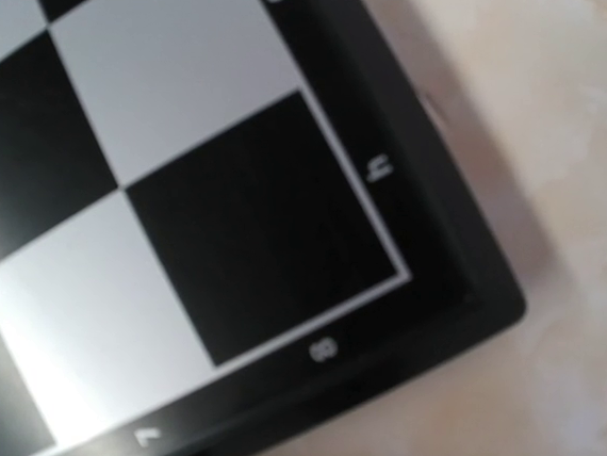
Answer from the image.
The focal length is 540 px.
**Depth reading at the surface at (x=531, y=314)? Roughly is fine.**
9 centimetres

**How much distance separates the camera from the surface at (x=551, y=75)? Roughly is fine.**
9 centimetres

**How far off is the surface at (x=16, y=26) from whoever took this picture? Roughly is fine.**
8 centimetres

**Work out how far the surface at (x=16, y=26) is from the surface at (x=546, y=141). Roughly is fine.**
10 centimetres

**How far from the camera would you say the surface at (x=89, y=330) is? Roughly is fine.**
8 centimetres

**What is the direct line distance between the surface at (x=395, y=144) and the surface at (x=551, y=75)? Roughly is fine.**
4 centimetres

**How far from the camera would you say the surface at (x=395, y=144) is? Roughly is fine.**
8 centimetres

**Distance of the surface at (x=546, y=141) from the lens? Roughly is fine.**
9 centimetres

